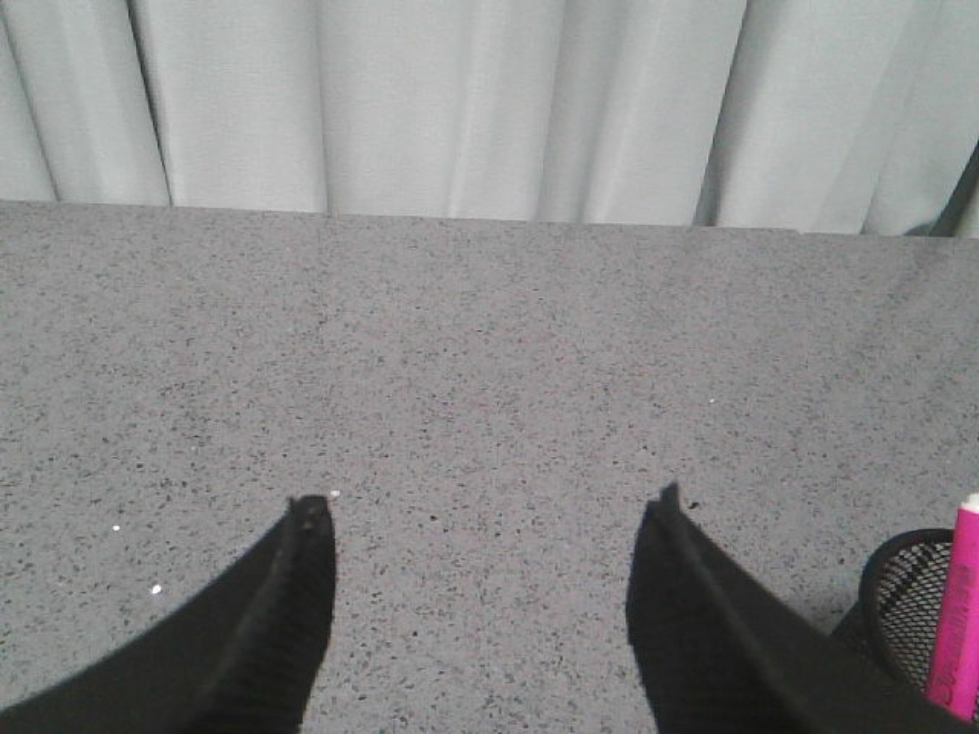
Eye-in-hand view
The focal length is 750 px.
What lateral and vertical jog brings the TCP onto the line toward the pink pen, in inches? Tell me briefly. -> Adjust 5.7in to the right and 4.2in down.
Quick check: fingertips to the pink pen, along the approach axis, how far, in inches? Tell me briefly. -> 3.3in more.
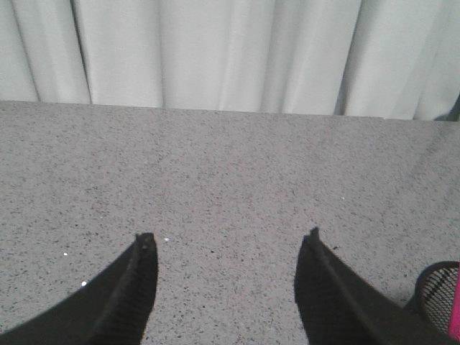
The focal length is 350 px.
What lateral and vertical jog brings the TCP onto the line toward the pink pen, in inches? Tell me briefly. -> Adjust 6.4in to the right and 5.1in down.
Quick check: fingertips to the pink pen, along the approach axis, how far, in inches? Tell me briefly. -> 3.9in more.
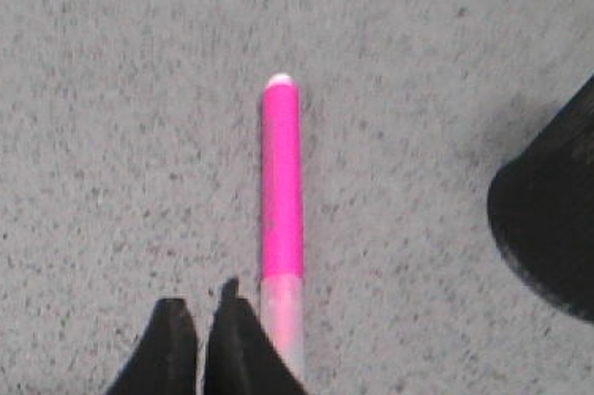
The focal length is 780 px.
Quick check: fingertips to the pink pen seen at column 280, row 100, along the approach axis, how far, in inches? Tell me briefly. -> 8.4in more.
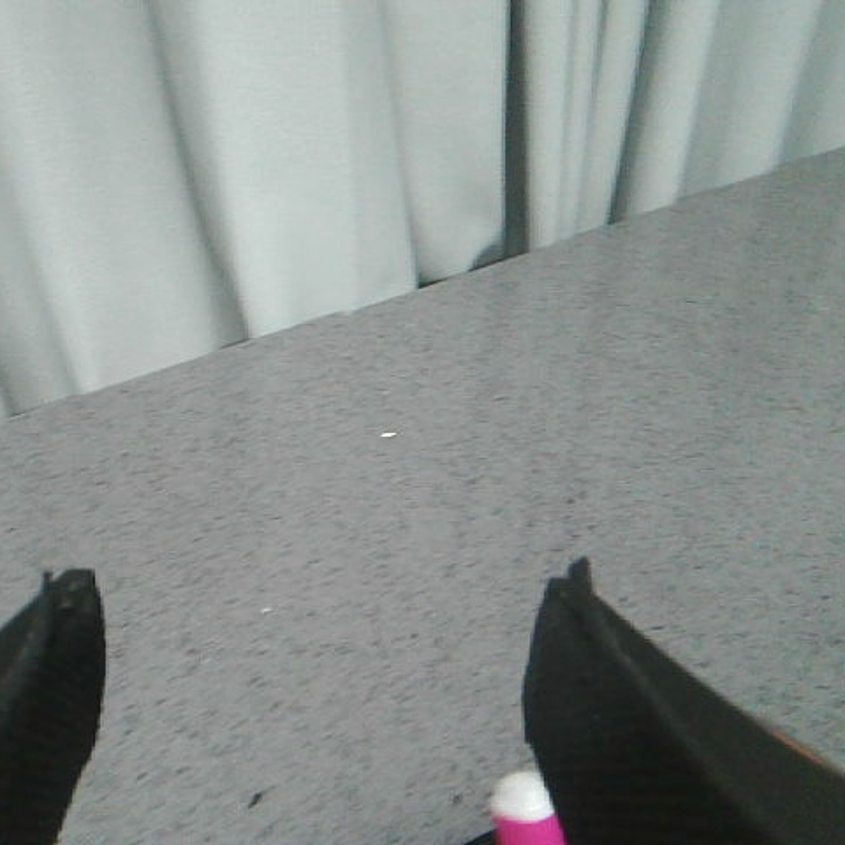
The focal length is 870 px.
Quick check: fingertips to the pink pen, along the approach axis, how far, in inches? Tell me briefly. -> 2.1in more.
